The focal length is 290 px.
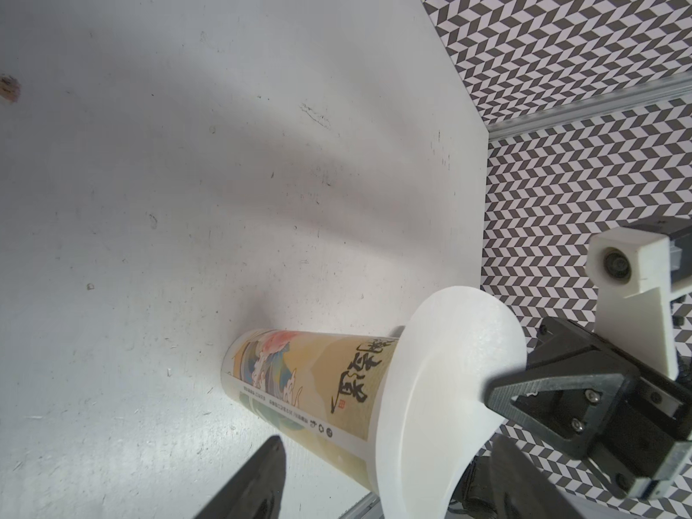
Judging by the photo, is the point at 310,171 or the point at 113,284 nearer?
the point at 113,284

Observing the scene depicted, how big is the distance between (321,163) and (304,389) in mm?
246

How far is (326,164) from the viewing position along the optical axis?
344 millimetres

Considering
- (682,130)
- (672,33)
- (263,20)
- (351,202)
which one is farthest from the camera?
(682,130)

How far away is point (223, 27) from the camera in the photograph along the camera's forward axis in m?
0.254

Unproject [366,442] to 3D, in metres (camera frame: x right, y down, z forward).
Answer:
(0.009, 0.072, 0.118)

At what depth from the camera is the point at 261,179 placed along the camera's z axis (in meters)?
0.278

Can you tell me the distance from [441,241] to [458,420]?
50.5 cm

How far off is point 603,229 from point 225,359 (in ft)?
2.705

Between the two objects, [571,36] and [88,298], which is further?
[571,36]

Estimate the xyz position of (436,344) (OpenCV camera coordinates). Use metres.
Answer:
(0.044, 0.038, 0.134)

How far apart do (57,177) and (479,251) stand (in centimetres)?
83.2

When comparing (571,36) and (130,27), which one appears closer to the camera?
(130,27)

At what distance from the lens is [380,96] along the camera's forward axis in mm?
432

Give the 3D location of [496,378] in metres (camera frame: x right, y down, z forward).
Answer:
(0.089, 0.066, 0.162)

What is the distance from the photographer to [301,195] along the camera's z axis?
31.5 cm

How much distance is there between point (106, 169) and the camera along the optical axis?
196mm

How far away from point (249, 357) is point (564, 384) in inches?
8.14

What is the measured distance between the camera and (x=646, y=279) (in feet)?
0.475

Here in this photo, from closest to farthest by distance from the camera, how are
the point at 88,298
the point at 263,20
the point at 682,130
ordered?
the point at 88,298, the point at 263,20, the point at 682,130

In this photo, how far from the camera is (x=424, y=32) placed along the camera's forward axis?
54.8cm

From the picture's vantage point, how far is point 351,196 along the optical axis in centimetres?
37.8

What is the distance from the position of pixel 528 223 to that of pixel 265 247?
73.1 cm
